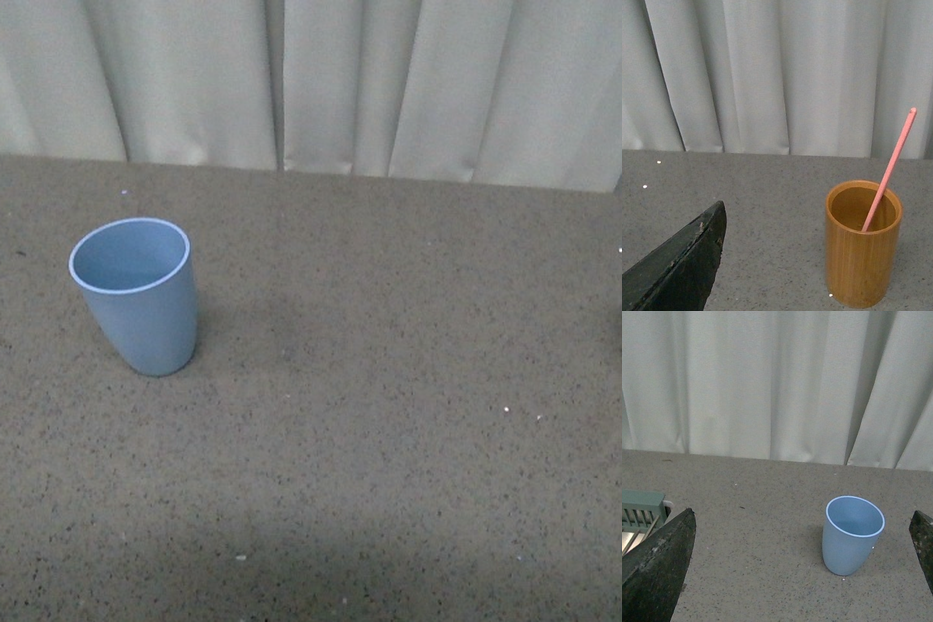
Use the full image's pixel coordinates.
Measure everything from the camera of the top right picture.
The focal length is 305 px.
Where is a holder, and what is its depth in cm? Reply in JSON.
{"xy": [864, 260], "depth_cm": 31.1}
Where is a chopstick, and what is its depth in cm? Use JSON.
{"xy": [888, 170], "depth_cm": 33.1}
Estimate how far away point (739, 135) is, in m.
0.623
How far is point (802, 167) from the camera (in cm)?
59.6
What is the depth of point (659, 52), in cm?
51.7
